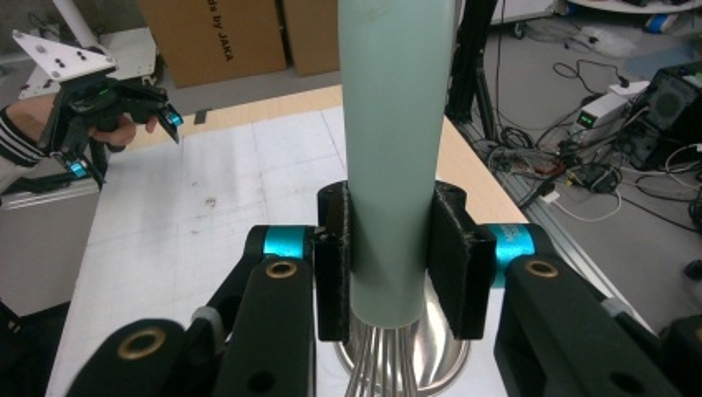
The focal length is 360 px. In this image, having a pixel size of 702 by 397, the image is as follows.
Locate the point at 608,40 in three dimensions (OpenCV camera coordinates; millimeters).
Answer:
(1493, -914, 2068)

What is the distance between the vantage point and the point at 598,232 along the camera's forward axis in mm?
1231

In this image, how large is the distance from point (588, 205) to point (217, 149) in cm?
130.0

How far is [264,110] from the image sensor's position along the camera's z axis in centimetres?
70.9

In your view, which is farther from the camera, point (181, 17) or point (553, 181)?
point (181, 17)

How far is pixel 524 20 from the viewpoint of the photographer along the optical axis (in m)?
2.183

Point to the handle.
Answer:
(388, 166)

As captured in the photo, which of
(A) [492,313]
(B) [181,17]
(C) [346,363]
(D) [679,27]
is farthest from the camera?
(D) [679,27]

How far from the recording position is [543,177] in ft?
4.490

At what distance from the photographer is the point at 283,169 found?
56.7cm

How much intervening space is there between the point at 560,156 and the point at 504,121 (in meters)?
0.333

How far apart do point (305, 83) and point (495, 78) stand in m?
1.025

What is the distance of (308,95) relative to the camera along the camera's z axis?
0.735 metres

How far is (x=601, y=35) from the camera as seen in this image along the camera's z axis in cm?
211.1

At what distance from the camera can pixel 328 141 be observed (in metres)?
0.606

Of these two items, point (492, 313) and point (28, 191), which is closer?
point (492, 313)

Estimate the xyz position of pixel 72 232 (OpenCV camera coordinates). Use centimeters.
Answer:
(-106.9, 13.2, 136.9)

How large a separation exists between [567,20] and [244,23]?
78.62 inches
